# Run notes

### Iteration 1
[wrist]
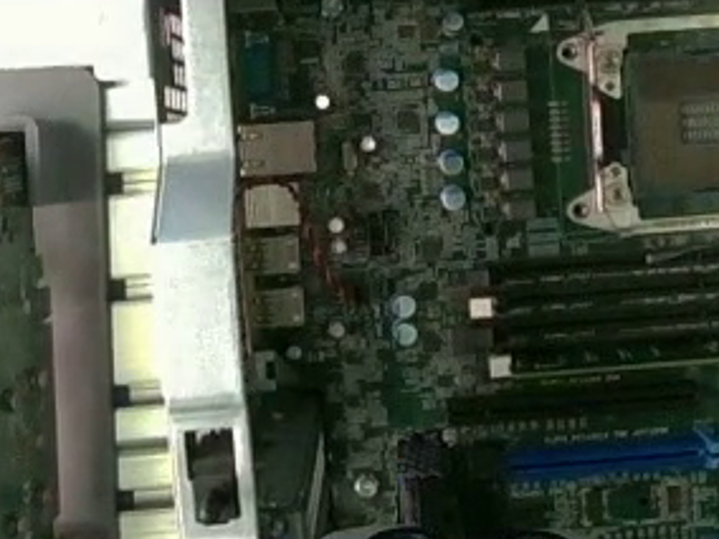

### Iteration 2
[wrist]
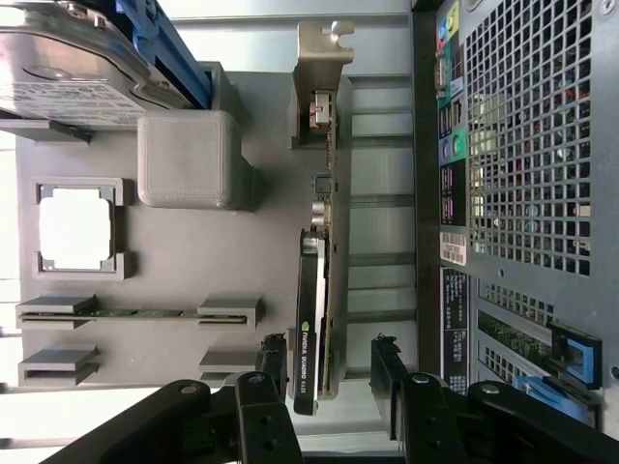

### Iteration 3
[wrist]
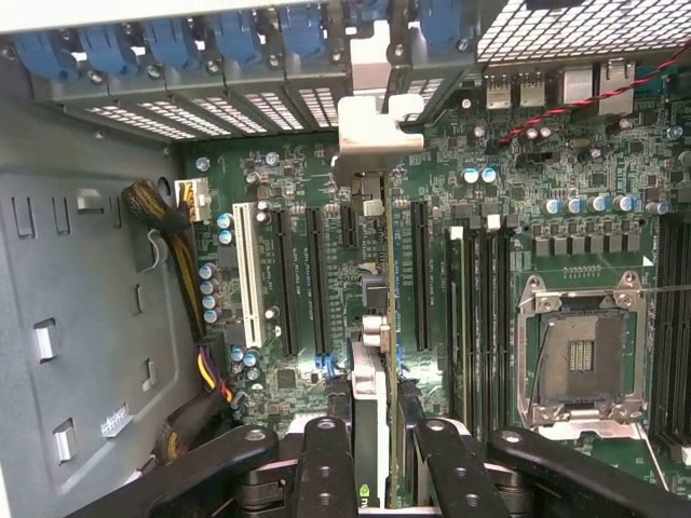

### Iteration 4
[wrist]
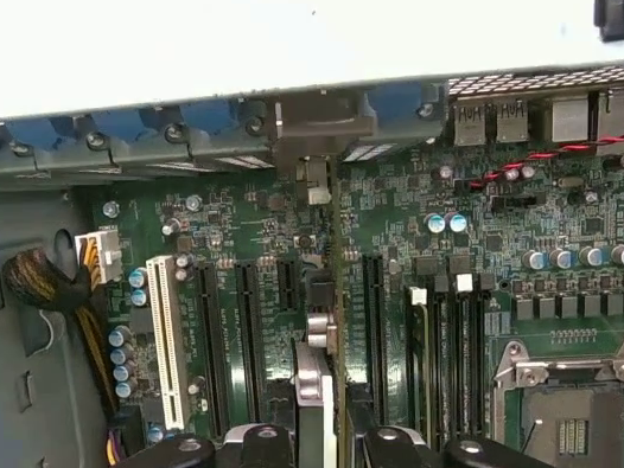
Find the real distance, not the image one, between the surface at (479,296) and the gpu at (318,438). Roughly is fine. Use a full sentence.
In the real scene, the surface at (479,296) and the gpu at (318,438) are separated by 4 inches, point to point.
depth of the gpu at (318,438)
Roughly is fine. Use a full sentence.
The gpu at (318,438) is at a depth of 6 inches.
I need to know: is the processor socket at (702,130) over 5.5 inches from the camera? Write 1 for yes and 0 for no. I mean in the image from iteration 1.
1
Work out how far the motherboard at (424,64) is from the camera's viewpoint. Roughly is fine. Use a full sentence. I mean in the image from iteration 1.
The motherboard at (424,64) has a depth from the camera of 14 inches.
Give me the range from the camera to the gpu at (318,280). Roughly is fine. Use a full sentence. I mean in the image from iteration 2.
The gpu at (318,280) has a depth from the camera of 7 inches.
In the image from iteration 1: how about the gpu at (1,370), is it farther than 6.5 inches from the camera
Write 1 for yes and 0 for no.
1
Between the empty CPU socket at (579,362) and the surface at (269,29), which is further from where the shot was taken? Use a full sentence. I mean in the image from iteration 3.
Between the surface at (269,29) and the empty CPU socket at (579,362), the greater distance from the camera belongs to the empty CPU socket at (579,362).
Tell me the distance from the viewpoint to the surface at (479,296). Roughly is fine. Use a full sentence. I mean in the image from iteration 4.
From where the picture was taken, the surface at (479,296) is about 8 inches away.
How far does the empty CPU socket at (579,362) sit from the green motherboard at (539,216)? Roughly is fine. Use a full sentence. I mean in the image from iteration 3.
Taking depth into account, the green motherboard at (539,216) and the empty CPU socket at (579,362) are 4 inches apart.
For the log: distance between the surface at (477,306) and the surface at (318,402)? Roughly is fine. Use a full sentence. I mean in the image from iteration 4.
Measured point to point, the surface at (477,306) and the surface at (318,402) are 4 inches apart.
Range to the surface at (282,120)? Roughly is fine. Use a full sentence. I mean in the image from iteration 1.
Judging by eye, the surface at (282,120) is 13 inches from the camera.
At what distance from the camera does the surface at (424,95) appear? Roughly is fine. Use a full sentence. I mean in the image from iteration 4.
Seen from the camera, the surface at (424,95) lies at a depth of 4 inches.
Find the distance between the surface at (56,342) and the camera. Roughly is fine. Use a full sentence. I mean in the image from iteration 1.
Looking through the camera, the surface at (56,342) is about 15 inches away.
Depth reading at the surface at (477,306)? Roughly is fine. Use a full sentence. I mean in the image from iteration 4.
The range from the camera to the surface at (477,306) is 9 inches.
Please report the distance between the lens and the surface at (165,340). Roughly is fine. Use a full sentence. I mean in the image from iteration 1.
The surface at (165,340) lies at roughly 8 inches from the camera.
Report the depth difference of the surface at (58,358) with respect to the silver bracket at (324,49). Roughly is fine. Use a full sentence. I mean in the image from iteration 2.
Seen from the camera, the surface at (58,358) lies further off than the silver bracket at (324,49) by about 4 inches.
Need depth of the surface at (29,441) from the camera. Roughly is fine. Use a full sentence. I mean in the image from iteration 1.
The estimated depth of the surface at (29,441) from the camera is 13 inches.
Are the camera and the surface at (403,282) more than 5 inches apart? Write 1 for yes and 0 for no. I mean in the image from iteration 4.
1
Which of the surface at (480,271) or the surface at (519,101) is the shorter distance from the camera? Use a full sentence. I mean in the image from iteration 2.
Comparing the surface at (480,271) and the surface at (519,101), the smaller distance from the camera belongs to the surface at (519,101).
